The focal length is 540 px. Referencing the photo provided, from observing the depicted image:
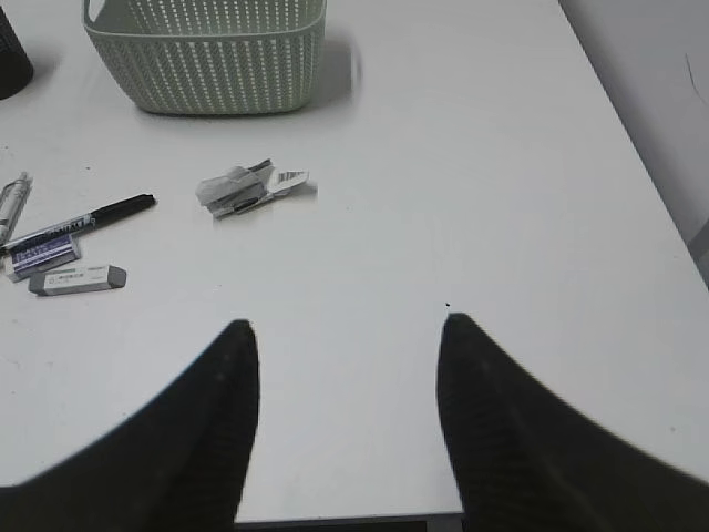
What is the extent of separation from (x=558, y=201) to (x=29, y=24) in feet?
1.979

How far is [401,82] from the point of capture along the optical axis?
1.803ft

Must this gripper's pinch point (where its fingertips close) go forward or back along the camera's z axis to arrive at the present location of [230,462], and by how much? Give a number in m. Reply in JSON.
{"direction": "back", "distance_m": 0.026}

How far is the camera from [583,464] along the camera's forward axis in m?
0.068

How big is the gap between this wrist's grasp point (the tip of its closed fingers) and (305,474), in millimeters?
230

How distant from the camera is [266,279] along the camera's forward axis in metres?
0.404

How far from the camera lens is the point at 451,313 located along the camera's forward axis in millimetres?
386

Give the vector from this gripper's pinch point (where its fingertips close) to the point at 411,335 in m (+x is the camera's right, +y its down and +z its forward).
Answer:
(0.039, 0.037, 0.254)

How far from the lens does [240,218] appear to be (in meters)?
0.441

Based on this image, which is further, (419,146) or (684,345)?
(419,146)

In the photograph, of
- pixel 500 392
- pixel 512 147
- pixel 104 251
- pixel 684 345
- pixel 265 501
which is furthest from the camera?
pixel 512 147

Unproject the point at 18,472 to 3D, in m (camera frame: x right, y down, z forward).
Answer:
(-0.201, 0.135, 0.324)

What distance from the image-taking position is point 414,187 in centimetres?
46.0

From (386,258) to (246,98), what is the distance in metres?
0.204

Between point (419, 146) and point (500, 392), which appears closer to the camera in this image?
point (500, 392)

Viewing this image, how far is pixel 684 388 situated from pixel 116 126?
506 millimetres

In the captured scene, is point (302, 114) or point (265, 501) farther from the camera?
point (302, 114)

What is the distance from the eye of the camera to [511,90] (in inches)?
21.25

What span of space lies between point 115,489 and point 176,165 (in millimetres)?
448

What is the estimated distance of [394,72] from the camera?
0.560m

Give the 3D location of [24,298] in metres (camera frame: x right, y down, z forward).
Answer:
(-0.240, 0.039, 0.397)

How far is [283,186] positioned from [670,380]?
0.314m

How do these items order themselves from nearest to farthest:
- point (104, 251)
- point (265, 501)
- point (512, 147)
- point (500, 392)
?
point (500, 392) < point (265, 501) < point (104, 251) < point (512, 147)

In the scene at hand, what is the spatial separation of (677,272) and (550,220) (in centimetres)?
9.7

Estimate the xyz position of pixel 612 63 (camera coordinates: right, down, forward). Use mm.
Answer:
(266, -189, 571)

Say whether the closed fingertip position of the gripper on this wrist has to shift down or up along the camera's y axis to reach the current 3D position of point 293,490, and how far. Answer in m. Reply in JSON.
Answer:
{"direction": "down", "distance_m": 0.116}

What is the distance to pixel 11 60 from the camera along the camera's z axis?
530 mm
